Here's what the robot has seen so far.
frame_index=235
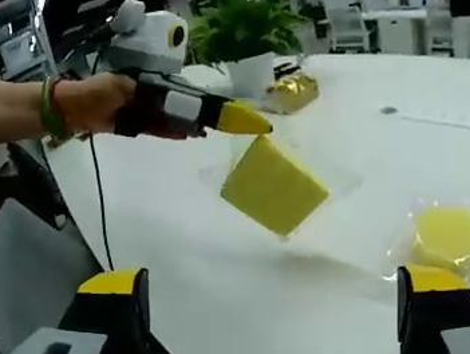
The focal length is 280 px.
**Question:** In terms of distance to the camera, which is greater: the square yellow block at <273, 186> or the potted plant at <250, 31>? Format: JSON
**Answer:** {"answer": "potted plant"}

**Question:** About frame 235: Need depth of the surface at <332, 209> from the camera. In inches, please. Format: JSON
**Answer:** {"answer_in": 14.2}

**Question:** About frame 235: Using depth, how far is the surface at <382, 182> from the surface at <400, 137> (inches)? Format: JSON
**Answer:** {"answer_in": 5.6}

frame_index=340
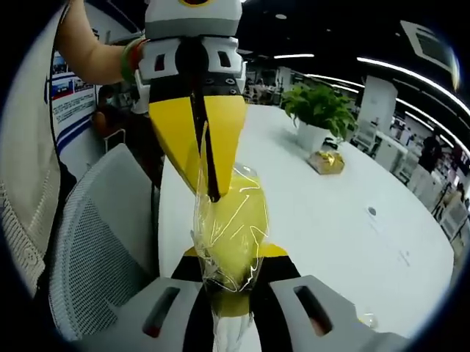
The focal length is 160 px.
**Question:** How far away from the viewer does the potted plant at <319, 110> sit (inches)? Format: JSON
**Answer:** {"answer_in": 21.0}

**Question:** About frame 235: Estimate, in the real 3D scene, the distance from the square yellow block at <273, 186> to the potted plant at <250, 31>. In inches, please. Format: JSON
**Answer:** {"answer_in": 25.2}

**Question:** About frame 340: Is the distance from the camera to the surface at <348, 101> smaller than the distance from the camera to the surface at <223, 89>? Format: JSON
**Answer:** {"answer": false}

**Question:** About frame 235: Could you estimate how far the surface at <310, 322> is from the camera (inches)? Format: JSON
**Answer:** {"answer_in": 9.5}

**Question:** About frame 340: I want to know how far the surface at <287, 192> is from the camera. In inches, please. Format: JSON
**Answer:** {"answer_in": 16.6}

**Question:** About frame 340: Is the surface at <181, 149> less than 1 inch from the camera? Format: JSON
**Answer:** {"answer": false}

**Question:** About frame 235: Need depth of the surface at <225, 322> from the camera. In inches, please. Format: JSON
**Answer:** {"answer_in": 10.5}

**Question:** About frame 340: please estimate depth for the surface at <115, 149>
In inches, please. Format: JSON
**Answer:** {"answer_in": 10.1}

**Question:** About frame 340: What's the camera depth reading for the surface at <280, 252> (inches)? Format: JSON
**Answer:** {"answer_in": 3.1}

